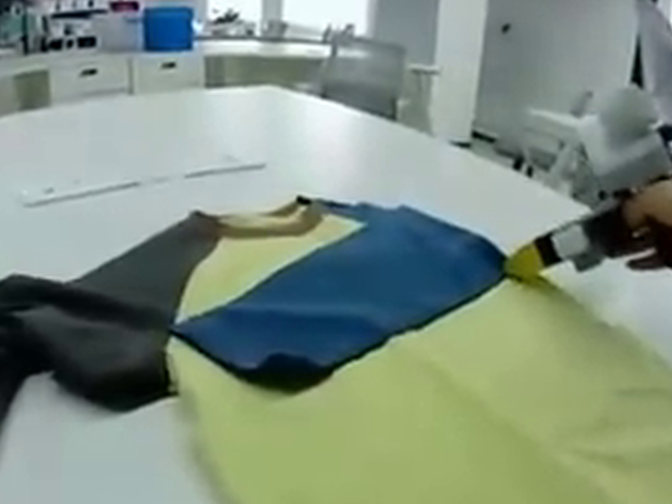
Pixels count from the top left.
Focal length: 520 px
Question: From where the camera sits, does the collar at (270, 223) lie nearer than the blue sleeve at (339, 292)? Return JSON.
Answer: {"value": false}

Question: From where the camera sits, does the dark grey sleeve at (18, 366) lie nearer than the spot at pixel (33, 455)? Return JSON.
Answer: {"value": false}

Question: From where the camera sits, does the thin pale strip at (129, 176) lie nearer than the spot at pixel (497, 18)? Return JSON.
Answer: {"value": true}

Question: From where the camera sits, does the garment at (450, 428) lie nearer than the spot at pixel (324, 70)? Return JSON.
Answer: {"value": true}

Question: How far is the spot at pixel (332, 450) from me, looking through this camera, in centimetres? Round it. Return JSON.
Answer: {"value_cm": 24}

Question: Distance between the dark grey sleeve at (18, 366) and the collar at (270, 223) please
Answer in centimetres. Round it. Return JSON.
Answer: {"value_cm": 27}

